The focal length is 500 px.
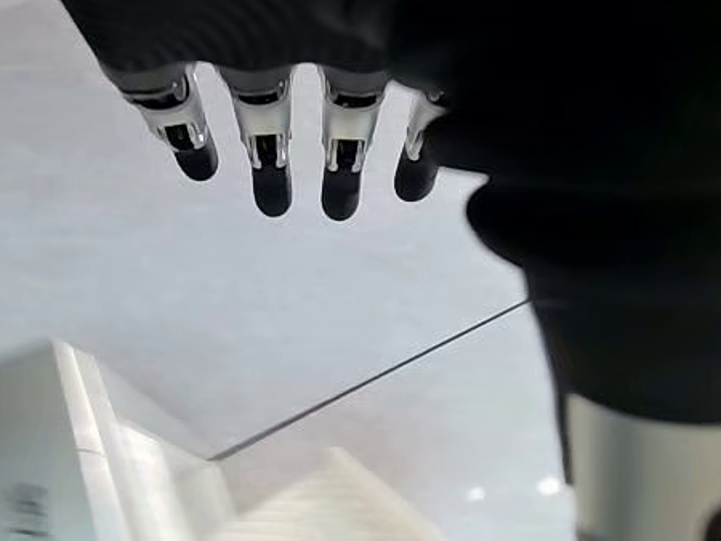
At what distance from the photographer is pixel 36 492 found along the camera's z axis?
0.695 ft

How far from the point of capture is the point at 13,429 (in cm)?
21.9

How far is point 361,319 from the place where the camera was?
2.557 ft

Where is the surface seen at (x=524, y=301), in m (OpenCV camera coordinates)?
(0.267, 0.052, 0.855)

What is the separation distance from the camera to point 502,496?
0.735m

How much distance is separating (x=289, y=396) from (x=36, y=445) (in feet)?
1.671

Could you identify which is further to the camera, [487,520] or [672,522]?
[487,520]

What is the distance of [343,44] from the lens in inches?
2.65

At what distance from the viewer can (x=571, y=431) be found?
84 millimetres

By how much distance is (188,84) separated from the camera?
11.7cm

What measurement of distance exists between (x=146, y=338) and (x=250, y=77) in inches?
26.50

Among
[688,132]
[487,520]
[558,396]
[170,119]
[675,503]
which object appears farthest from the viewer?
[487,520]

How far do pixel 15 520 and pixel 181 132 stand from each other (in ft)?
0.620

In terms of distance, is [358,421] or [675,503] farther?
[358,421]

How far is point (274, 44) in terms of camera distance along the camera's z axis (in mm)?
68

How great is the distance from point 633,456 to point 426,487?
0.701m

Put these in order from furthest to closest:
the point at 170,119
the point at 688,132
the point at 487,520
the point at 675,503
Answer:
the point at 487,520 → the point at 170,119 → the point at 675,503 → the point at 688,132

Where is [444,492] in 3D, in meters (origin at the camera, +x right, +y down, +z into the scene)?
(0.116, 0.311, 0.719)

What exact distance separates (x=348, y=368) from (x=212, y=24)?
707 millimetres

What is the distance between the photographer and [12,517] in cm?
20.6

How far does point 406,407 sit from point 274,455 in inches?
7.96

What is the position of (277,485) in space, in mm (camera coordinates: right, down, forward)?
(-112, 291, 672)

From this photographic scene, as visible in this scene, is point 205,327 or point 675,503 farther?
point 205,327
